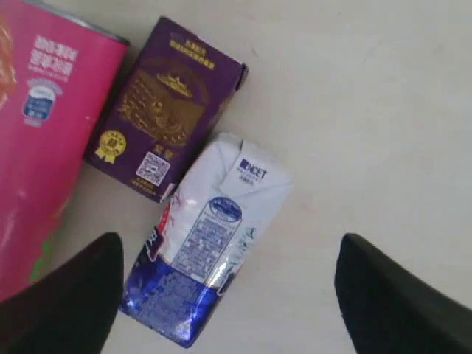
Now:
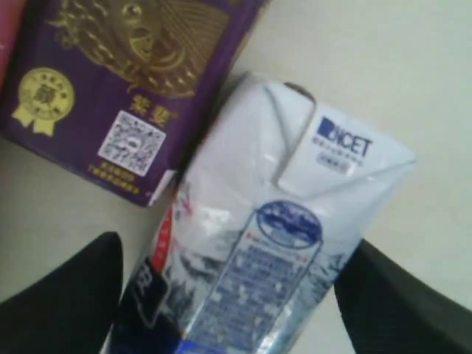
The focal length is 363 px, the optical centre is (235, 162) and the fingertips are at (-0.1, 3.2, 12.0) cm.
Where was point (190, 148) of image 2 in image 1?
[183, 172]
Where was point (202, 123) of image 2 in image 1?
[191, 159]
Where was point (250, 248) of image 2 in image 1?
[205, 219]
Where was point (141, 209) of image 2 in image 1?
[156, 203]
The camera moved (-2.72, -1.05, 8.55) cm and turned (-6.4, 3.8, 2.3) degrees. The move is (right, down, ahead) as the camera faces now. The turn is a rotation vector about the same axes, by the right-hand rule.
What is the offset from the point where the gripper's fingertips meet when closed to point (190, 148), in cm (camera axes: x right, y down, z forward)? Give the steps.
In image 1: (183, 172)
Lens distortion: small
With the camera's turn undone = (183, 172) rotated by (6.4, -3.8, -2.3) degrees = (158, 134)
Parallax in x = 158 - 190 = -32 px
Pixels from centre = 158 - 235 = -77 px
Depth = (focal length × move right - pixels from centre × move ahead) / parallax = (363 × (-2.72) - (-77) × 8.55) / (-32) = (-987.36 - (-658.35)) / (-32) = -329.01 / (-32) = 10.3 cm
Right of the camera = (x - centre x) × depth / focal length = (190 - 235) × 10.3 / 363 = -1.3 cm
Down from the camera = (y - centre y) × depth / focal length = (148 - 162) × 10.3 / 363 = -0.4 cm
From the fingertips = (right, down, depth) - fingertips = (-1.3, -0.4, 10.3) - (-0.1, 3.2, 12.0) = (-1.2, -3.6, -1.7) cm
Between the fingers? no
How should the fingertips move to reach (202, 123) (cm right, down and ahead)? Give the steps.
In image 1: (191, 159)
Lens distortion: small
With the camera's turn undone = (191, 159) rotated by (6.4, -3.8, -2.3) degrees = (165, 120)
Parallax in x = 165 - 202 = -37 px
Pixels from centre = 165 - 235 = -70 px
Depth = (focal length × move right - pixels from centre × move ahead) / parallax = (363 × (-2.72) - (-70) × 8.55) / (-37) = (-987.36 - (-598.5)) / (-37) = -388.86 / (-37) = 10.5 cm
Right of the camera = (x - centre x) × depth / focal length = (202 - 235) × 10.5 / 363 = -1.0 cm
Down from the camera = (y - centre y) × depth / focal length = (123 - 162) × 10.5 / 363 = -1.1 cm
From the fingertips = (right, down, depth) - fingertips = (-1.0, -1.1, 10.5) - (-0.1, 3.2, 12.0) = (-0.9, -4.3, -1.5) cm
Between the fingers? no
